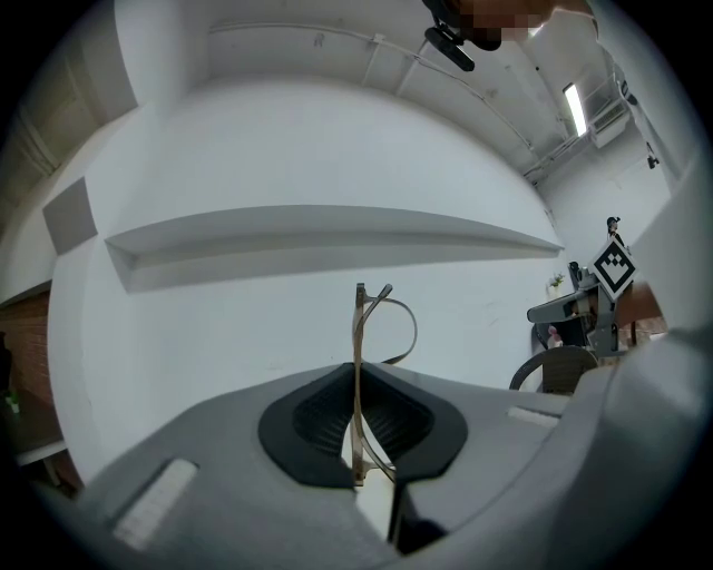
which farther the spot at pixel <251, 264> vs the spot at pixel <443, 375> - the spot at pixel <443, 375>
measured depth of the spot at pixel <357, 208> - 53.0 cm
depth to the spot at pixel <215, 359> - 40.2 cm
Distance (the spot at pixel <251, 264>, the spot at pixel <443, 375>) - 87.3 cm
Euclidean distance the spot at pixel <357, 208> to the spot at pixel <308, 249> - 23.1 cm
